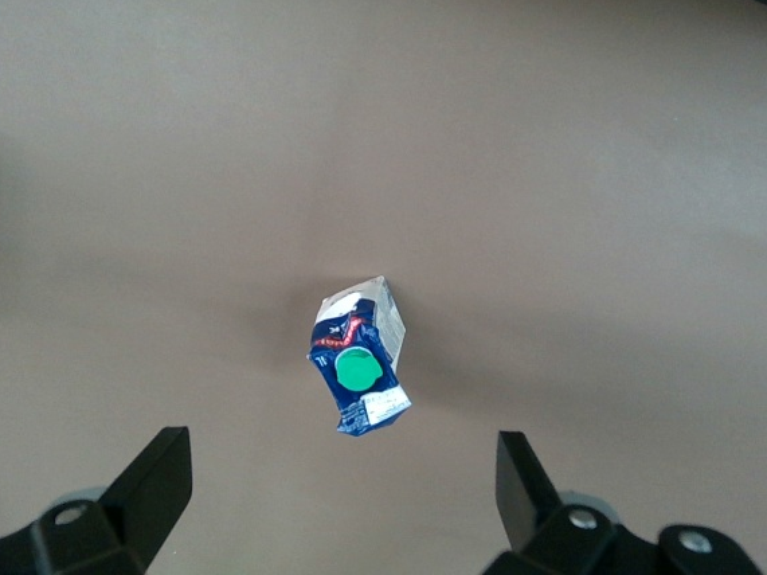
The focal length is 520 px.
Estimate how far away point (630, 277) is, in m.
0.58
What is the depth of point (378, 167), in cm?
56.2
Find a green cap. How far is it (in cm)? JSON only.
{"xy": [357, 367], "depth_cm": 39.0}
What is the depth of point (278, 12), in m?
0.54
